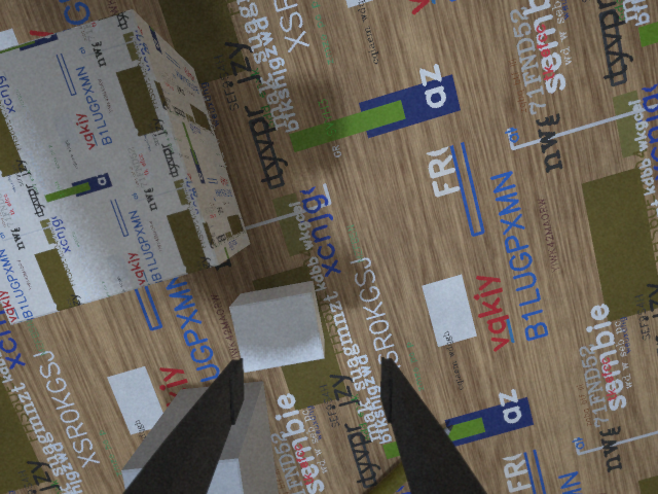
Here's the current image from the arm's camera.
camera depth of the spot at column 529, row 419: 25 cm.
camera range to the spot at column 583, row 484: 26 cm.
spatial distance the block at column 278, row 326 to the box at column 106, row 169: 12 cm.
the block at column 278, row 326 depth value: 21 cm.
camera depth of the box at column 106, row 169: 15 cm.
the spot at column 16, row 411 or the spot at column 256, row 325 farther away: The spot at column 16, row 411.
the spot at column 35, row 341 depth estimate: 24 cm.
